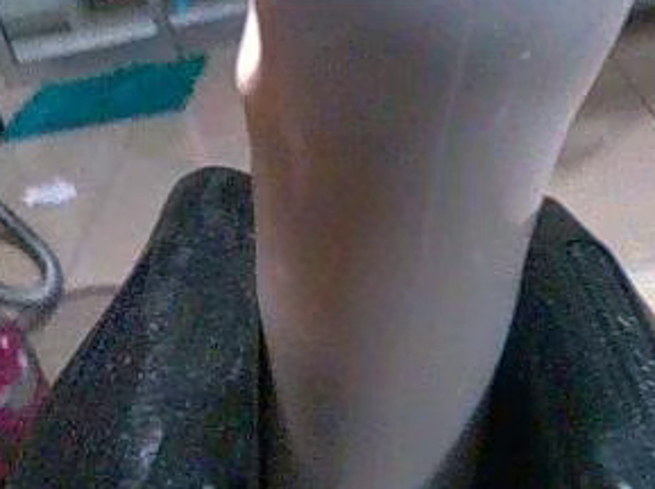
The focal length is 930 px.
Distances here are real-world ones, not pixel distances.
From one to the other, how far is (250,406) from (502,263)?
1.9 cm

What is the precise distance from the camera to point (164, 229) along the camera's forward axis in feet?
0.245

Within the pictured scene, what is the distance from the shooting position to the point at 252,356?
0.216 feet

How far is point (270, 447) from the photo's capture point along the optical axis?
0.073m

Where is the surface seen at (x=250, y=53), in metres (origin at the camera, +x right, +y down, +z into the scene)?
(-0.005, -0.012, 0.056)

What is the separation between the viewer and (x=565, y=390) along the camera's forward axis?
66 millimetres

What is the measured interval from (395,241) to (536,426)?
1.9 cm

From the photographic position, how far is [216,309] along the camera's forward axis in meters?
0.067

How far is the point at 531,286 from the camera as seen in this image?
0.073 metres

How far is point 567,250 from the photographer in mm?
75

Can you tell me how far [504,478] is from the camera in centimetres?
7.2

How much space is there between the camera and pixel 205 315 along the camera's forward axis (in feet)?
0.217

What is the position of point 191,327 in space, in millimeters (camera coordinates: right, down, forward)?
(-10, 6, 65)

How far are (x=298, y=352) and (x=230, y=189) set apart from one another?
18 mm

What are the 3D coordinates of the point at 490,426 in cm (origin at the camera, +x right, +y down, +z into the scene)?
(1.2, 1.4, 7.5)
